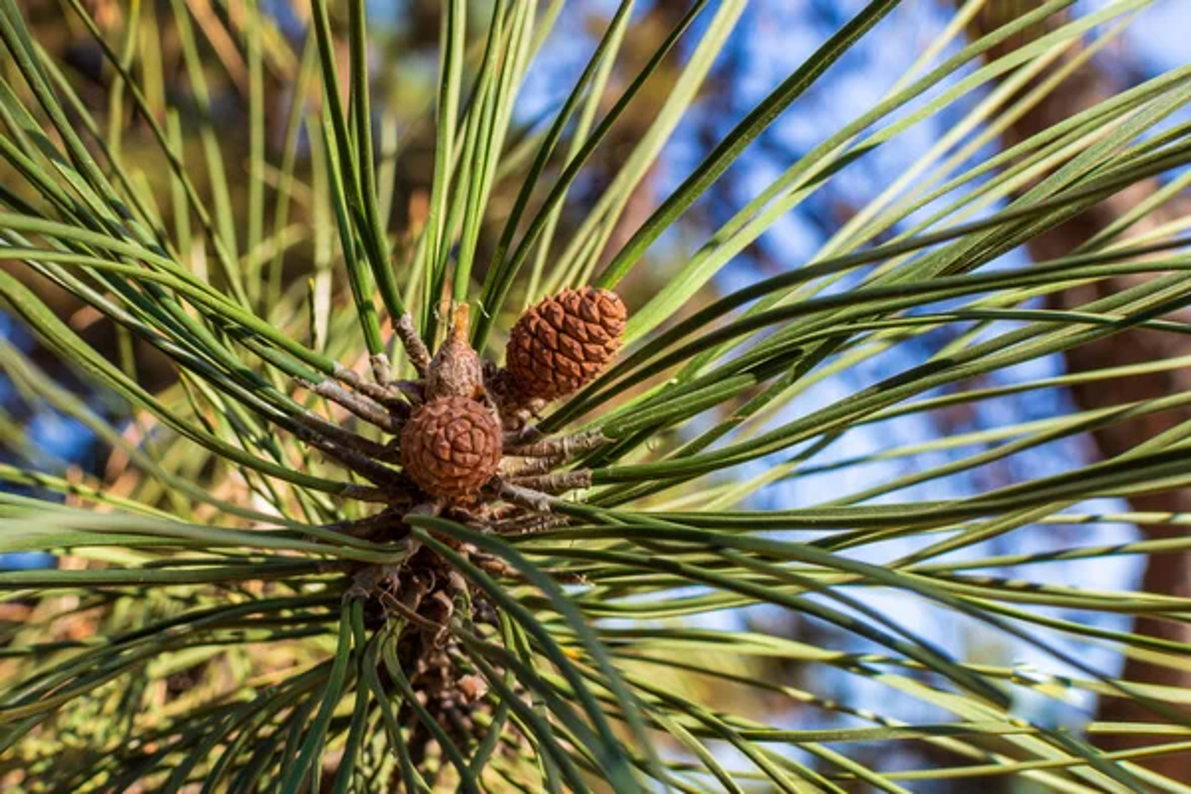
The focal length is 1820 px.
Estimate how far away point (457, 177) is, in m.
0.340
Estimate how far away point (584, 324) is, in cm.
31.8
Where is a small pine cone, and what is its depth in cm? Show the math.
Location: (564, 342)
Endpoints: (513, 384), (618, 296)
Apparent size = √((618 − 513)² + (384 − 296)²) = 137 px
Physical size ≈ 2.4 cm
Depth = focal length × physical size ÷ apparent size = 1820 × 2.4 ÷ 137 = 31.9 cm
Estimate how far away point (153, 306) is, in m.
0.307
